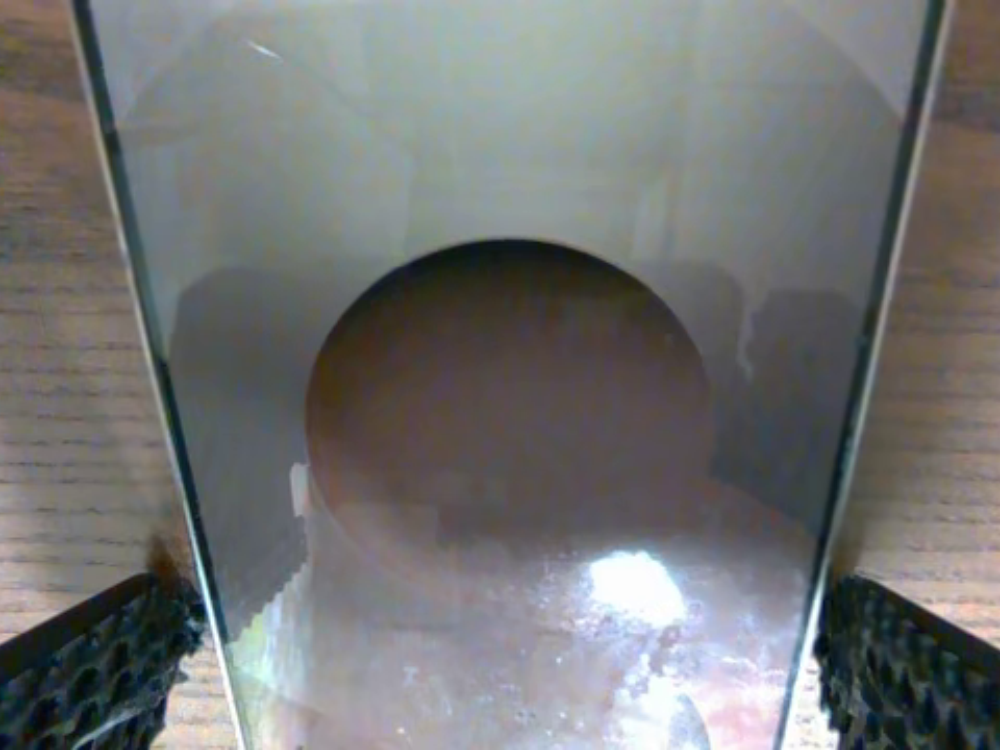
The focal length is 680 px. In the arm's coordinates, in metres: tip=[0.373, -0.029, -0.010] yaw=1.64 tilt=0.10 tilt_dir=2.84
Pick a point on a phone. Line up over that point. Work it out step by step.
Phone: pixel (511, 221)
Where the gripper would land: (499, 614)
Offset right in the image: about 0.001 m
Offset up in the image: about 0.055 m
Image right, in the arm's axes = (cos(yaw), sin(yaw)) = (cos(1.64), sin(1.64)) = (-0.069, 0.998)
Image up, in the arm's axes = (-sin(yaw), cos(yaw)) = (-0.998, -0.069)
Move = offset right * image right + offset up * image up = 0.001 * (-0.069, 0.998) + 0.055 * (-0.998, -0.069) = (-0.055, -0.003) m
Goal = tip + move = (0.373, -0.029) + (-0.055, -0.003) = (0.318, -0.032) m
Length of the move = sqrt((-0.055)^2 + (-0.003)^2) = 0.055 m
Already lined up (within 0.02 m)? 0.055 >= 0.02, so no
